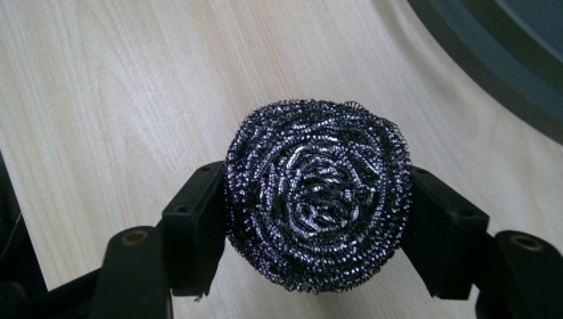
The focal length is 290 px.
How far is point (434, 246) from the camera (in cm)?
7.4
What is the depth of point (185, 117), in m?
0.154
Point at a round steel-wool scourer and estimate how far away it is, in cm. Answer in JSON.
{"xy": [319, 182], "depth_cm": 7.8}
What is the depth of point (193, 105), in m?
0.154
